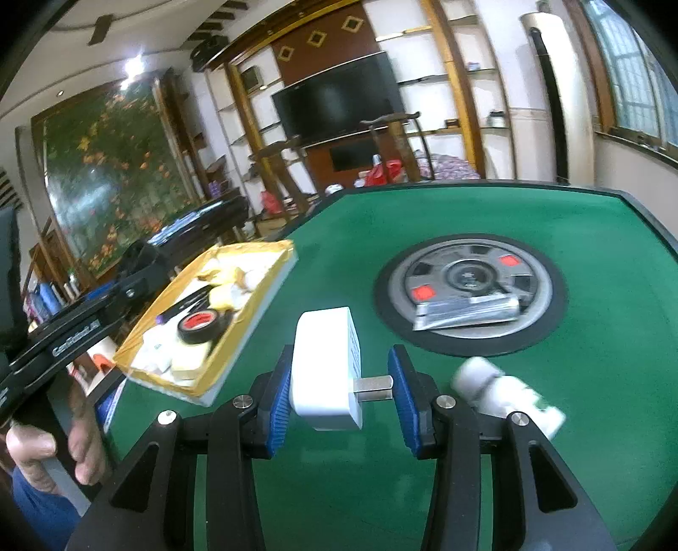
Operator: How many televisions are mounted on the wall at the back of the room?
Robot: There is one television mounted on the wall.
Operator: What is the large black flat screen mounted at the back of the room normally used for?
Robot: Watching television
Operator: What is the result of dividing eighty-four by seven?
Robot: Eighty-four divided by seven is twelve.
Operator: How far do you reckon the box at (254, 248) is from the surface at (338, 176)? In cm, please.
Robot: 217.5 centimetres
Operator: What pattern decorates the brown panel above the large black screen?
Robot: A row of diamond shapes
